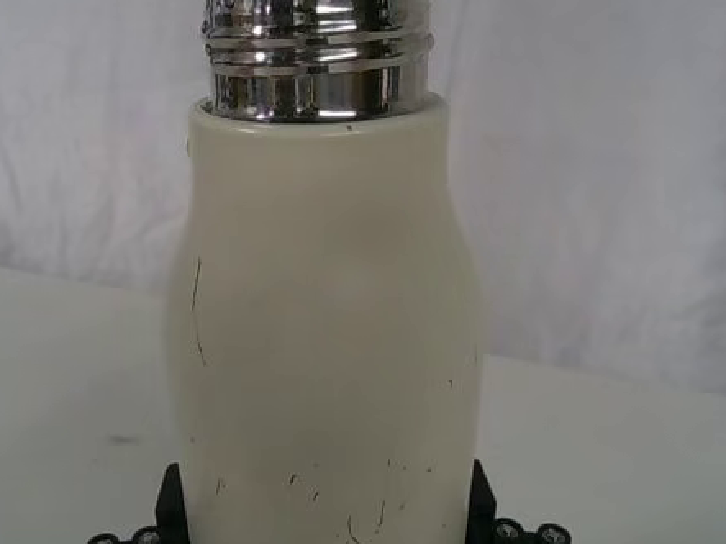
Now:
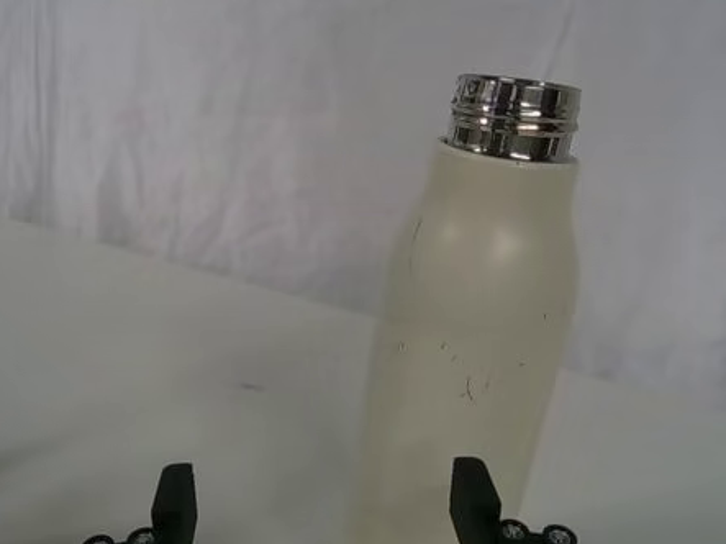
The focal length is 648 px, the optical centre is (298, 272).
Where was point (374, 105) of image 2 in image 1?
hidden
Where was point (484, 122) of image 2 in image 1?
[259, 58]
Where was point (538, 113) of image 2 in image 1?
[352, 25]
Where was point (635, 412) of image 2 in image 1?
[606, 407]
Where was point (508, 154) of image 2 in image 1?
[315, 114]
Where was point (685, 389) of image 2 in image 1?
[663, 362]
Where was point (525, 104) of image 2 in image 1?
[325, 8]
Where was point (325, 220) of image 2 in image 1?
hidden
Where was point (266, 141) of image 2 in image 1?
[146, 119]
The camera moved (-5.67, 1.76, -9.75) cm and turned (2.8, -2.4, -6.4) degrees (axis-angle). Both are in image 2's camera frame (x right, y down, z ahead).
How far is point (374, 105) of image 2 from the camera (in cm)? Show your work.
Match in image 1: hidden, so can't triangulate
Depth ~ 57.8 cm
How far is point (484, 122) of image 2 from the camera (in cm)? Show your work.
Match in image 1: (259, 58)
Lens distortion: small
With the camera's turn undone = (259, 58) rotated by (-2.8, 2.4, 6.4) degrees = (308, 91)
Shift in x = 308 - 484 = -176 px
Pixels from centre = 308 - 298 = 10 px
Depth = (focal length * move right - pixels from centre * move ahead) / shift = (648 * (-5.67) - 10 * (-9.75)) / (-176) = (-3674.16 - (-97.5)) / (-176) = -3576.66 / (-176) = 20.3 cm
